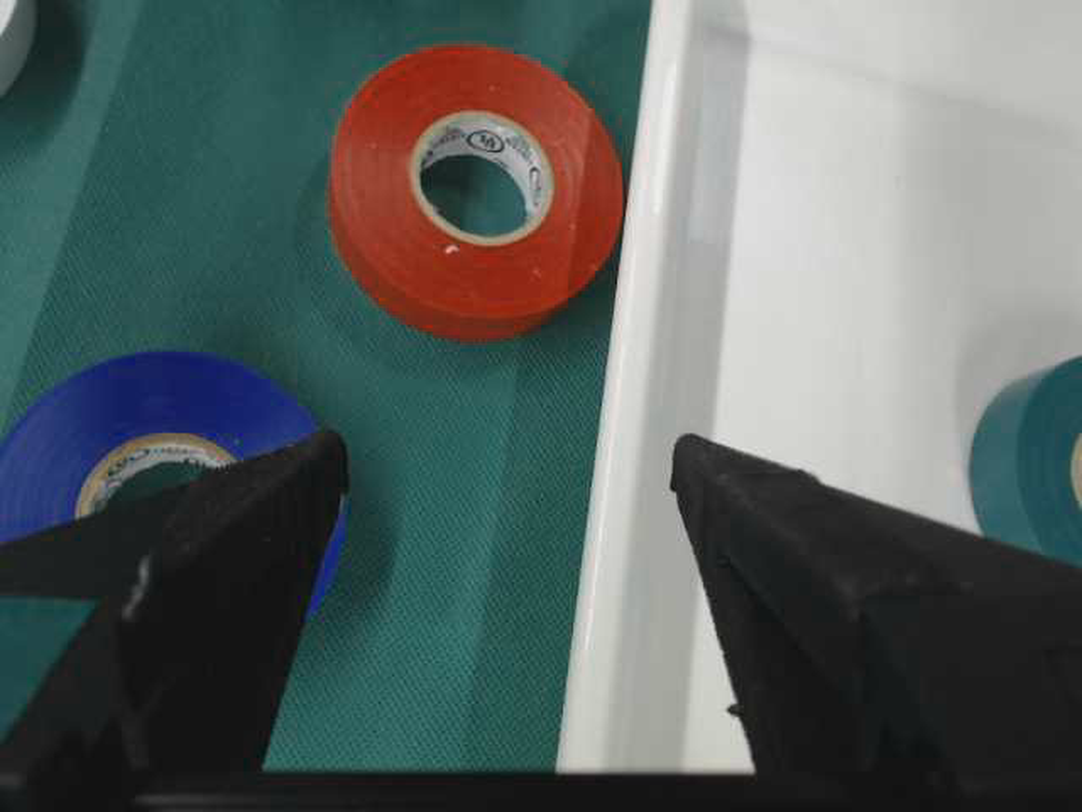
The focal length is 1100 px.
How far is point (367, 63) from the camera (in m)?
0.296
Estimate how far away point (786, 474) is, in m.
0.128
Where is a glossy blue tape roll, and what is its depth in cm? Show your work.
Pixel: (132, 413)
Endpoints: (115, 358), (151, 464)
Span in the image = √((151 − 115)² + (464 − 358)²) = 112 px
True span ≈ 2.5 cm
Distance = focal length × true span ÷ span in the image = 1100 × 2.5 ÷ 112 = 24.6 cm
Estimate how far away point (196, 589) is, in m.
0.099
